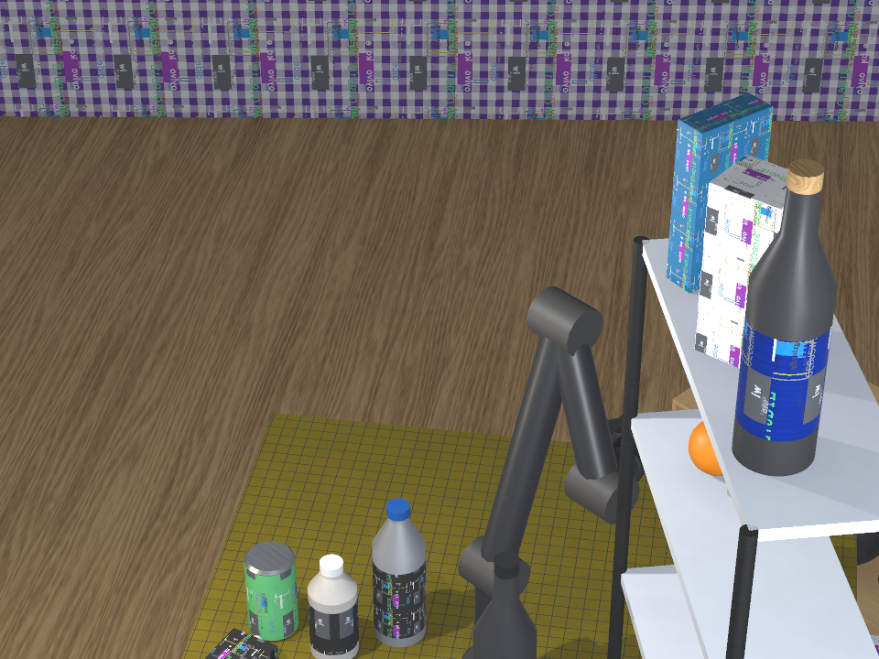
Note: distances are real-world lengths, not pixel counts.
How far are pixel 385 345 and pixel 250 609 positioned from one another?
2079 mm

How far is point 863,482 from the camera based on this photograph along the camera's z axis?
6.163 ft

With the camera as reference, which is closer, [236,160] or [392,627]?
[392,627]

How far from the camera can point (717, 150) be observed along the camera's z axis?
6.704 feet

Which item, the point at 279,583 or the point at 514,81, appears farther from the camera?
the point at 514,81

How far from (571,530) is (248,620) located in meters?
0.480

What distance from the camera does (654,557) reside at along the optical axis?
2.862 m

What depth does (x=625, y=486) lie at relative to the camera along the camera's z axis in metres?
2.392

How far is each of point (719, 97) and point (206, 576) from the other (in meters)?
2.186

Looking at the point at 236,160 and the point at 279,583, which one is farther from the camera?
the point at 236,160

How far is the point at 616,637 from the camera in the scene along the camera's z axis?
99.56 inches

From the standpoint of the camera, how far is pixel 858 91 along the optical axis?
218.56 inches

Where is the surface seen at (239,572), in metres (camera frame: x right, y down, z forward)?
(-0.272, 0.331, 2.838)

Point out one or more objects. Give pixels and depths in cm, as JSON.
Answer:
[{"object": "bottle", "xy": [786, 337], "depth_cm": 179.8}]

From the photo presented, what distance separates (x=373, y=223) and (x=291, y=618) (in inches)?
100.31

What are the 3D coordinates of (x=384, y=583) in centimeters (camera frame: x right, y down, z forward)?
(-7.1, 32.4, 266.2)

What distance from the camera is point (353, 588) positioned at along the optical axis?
265.4cm

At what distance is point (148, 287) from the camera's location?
4.950m
